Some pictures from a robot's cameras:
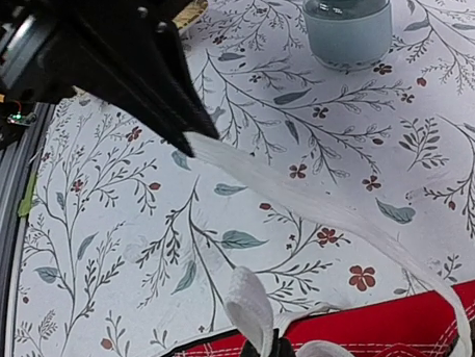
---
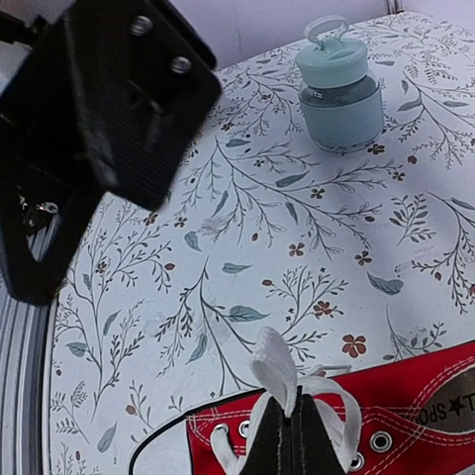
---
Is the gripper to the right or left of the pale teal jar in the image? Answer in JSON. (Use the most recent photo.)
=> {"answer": "left"}
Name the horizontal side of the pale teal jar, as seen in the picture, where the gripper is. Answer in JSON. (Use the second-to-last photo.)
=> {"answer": "left"}
